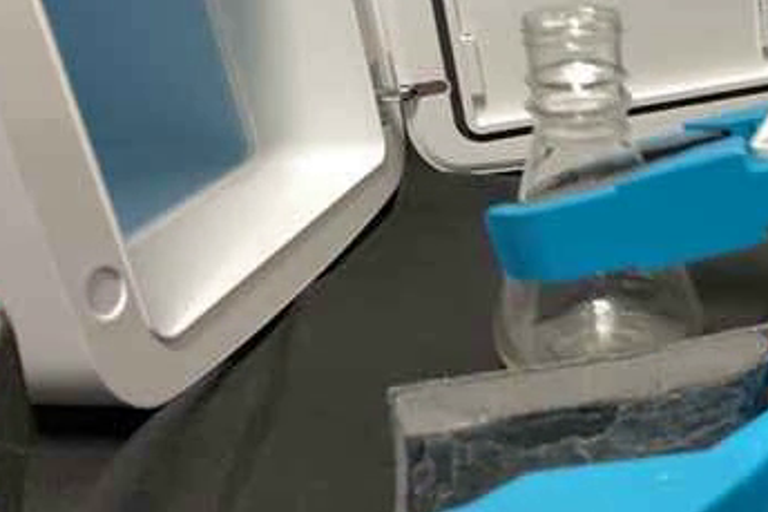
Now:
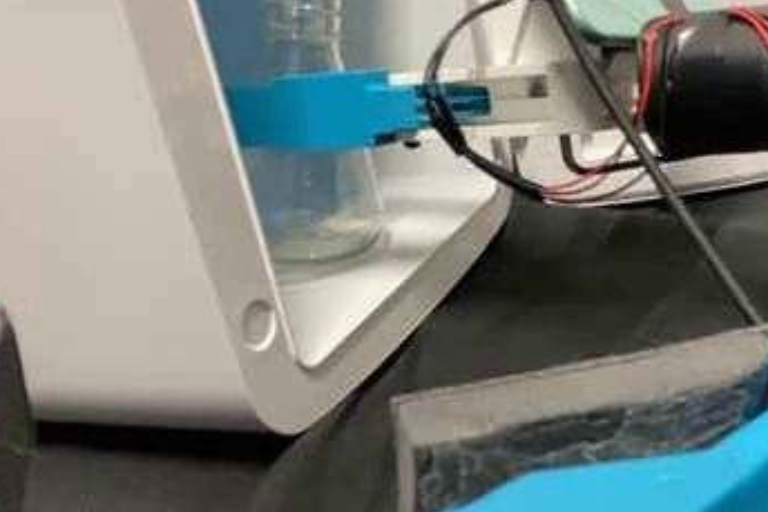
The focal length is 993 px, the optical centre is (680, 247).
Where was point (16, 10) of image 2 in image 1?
out of view
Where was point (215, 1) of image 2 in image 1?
out of view
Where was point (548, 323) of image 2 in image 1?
[433, 289]
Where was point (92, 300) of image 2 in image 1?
out of view
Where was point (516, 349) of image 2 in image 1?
[398, 317]
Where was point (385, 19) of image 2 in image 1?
out of view
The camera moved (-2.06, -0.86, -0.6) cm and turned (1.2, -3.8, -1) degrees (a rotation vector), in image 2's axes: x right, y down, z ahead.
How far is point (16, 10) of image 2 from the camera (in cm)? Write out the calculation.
In image 1: out of view, so can't triangulate
Depth by eye: about 31.5 cm
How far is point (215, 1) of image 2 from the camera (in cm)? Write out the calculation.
In image 1: out of view, so can't triangulate
Depth by eye: about 46.9 cm
